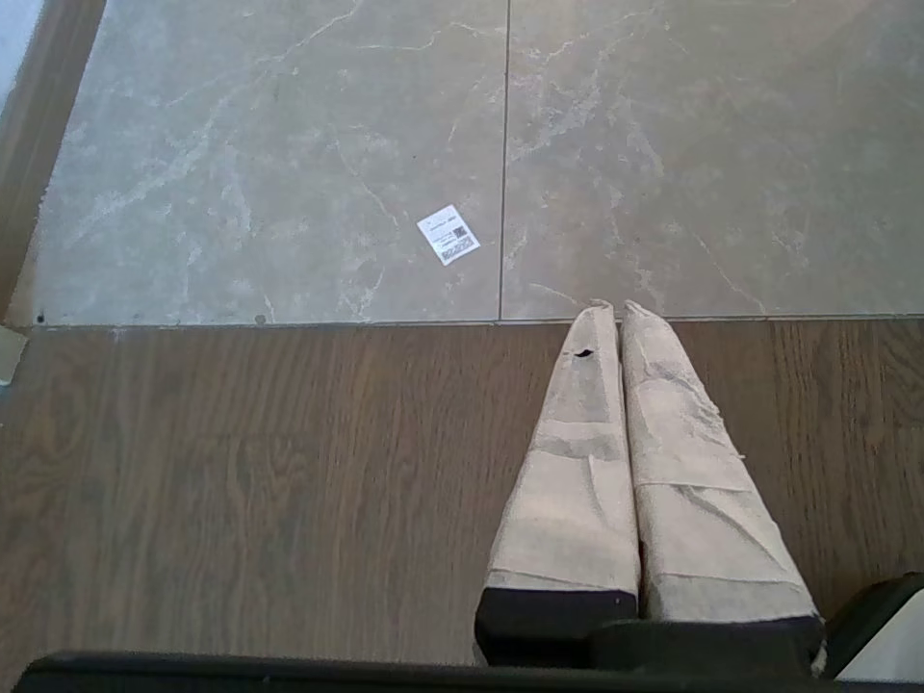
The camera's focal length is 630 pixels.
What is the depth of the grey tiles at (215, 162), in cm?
84.1
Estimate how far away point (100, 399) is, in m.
0.719
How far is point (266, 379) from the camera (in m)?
0.724
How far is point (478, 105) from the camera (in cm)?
86.1
